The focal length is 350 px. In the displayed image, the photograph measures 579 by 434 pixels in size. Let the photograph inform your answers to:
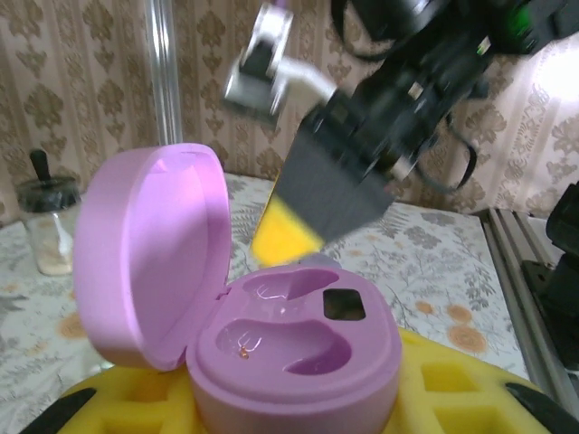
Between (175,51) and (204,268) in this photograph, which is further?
(175,51)

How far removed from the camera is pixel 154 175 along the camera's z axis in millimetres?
73

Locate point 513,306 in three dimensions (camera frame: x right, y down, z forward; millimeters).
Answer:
(271, 109, 428)

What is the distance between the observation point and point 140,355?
5.4 centimetres

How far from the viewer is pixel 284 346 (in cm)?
6.8

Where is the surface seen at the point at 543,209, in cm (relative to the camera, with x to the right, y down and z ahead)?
(47.7, -1.6, 66.3)

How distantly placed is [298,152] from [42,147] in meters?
0.59

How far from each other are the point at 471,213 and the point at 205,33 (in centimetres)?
67.0

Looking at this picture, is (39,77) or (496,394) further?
(39,77)

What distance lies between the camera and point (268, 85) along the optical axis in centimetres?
21.3

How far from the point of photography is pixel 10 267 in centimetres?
44.1

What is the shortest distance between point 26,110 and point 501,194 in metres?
0.84

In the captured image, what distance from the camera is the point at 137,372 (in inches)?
2.67

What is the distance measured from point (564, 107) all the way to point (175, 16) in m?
0.77

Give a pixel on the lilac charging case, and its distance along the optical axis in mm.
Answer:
(290, 354), 67 mm

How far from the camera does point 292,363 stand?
0.07 meters

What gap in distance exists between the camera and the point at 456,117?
650 mm

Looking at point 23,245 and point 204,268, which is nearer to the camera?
point 204,268
